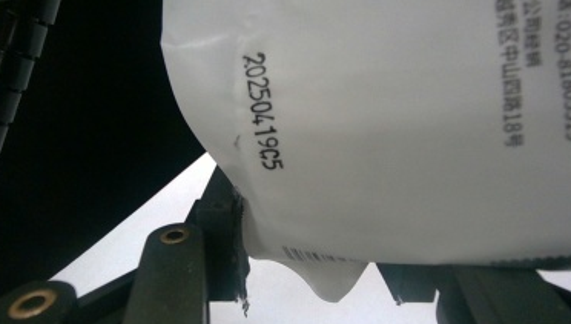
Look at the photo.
Question: If I drew a straight line from point <229, 51> to point <290, 146>, how long would it be? Answer in inches.
Answer: 0.8 inches.

Question: Is distance camera to point <475, 126> smaller than 1 inch?
Answer: No.

Question: From the camera, how far is point <244, 14>? Answer in inches.
Answer: 2.4 inches.

Question: Estimate the distance between the camera and point <277, 206>. Answer in inches.
Answer: 2.8 inches.

